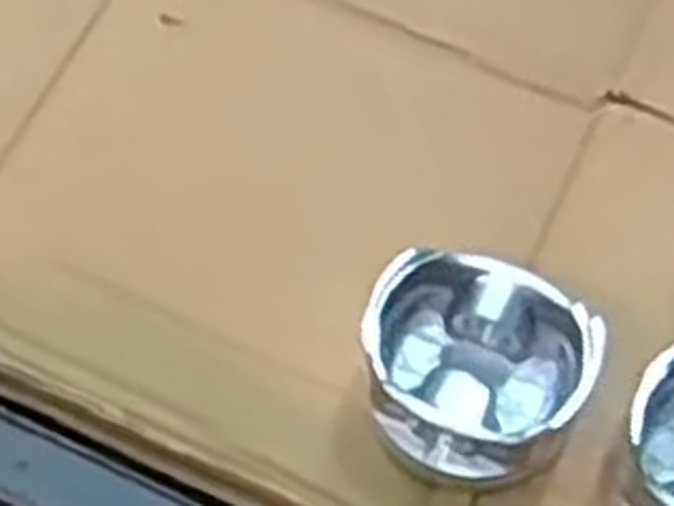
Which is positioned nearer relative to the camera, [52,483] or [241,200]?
[52,483]

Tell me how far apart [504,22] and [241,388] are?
0.609 feet

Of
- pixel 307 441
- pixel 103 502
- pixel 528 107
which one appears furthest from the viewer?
pixel 528 107

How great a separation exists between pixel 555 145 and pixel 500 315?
0.320ft

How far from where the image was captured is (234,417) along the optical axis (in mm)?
526

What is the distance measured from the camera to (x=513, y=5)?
0.597 metres

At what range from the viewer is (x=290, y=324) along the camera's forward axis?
539 millimetres

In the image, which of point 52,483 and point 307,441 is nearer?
point 52,483

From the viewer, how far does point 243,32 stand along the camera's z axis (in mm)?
585

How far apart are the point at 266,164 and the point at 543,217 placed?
0.352ft

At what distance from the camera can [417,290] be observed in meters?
0.521

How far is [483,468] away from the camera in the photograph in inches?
19.42

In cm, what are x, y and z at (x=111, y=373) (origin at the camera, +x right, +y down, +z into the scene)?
(-8.2, 4.4, 53.2)

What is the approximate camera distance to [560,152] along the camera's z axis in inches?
22.39

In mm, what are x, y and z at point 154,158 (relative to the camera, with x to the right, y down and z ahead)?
(-71, -37, 567)

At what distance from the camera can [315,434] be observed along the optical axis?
52.2 centimetres

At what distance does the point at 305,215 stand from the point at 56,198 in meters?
0.097

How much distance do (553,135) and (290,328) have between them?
0.422 feet

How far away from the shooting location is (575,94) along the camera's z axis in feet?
1.898

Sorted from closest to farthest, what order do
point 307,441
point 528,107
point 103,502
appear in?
point 103,502
point 307,441
point 528,107

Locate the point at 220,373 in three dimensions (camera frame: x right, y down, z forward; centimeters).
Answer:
(-4.3, 4.4, 53.3)

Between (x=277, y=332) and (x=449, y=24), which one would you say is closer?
(x=277, y=332)
